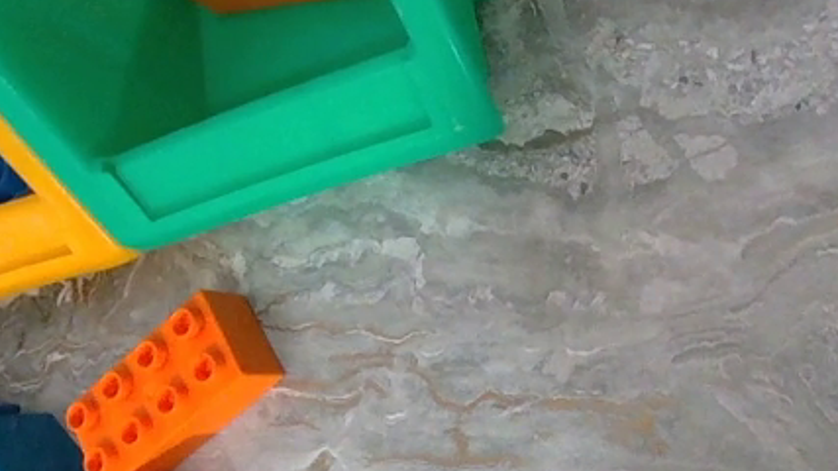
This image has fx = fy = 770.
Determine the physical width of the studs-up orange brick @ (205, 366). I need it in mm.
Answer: 34 mm
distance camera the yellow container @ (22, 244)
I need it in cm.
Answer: 23 cm
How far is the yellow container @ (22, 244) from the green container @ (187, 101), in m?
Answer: 0.07 m
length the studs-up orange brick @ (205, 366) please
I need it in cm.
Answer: 7 cm
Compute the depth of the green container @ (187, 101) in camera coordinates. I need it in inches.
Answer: 10 in
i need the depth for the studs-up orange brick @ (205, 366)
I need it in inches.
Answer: 9 in
